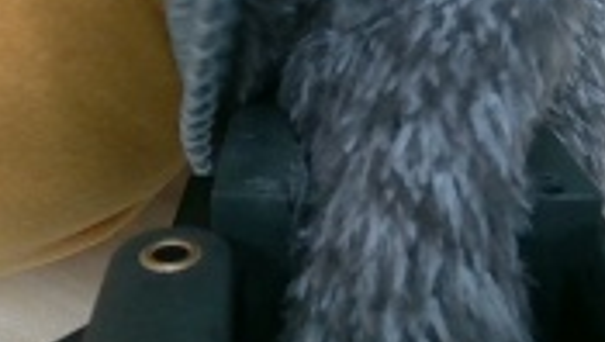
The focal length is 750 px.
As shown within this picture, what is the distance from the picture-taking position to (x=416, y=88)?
73 mm

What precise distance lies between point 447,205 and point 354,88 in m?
0.016

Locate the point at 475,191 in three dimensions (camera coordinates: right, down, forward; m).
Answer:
(0.016, 0.002, 0.071)

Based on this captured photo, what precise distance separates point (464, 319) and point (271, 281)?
20 mm

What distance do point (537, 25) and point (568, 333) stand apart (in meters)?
0.031

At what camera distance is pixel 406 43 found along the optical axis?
7.6 cm

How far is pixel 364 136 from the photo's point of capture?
7.5 cm

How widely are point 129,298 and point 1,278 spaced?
0.083m

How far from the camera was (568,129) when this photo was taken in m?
0.101

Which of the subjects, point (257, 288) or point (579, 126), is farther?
point (579, 126)

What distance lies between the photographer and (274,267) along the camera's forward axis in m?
0.078

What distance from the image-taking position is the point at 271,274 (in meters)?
0.078

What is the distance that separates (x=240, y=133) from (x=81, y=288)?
0.061 m

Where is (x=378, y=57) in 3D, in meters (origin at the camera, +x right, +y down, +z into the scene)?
(0.008, -0.012, 0.077)

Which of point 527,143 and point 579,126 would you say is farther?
point 579,126

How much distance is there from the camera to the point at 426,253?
6.9 centimetres

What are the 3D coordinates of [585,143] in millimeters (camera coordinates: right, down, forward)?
(39, -4, 103)

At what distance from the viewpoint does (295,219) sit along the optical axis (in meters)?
0.077

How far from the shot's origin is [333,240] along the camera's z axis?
73mm
